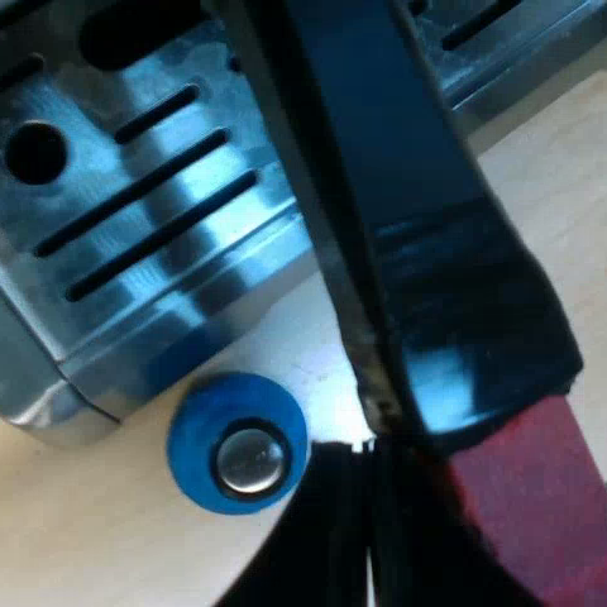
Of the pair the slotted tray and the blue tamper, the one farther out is the blue tamper.
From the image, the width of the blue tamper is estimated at 4.8cm.
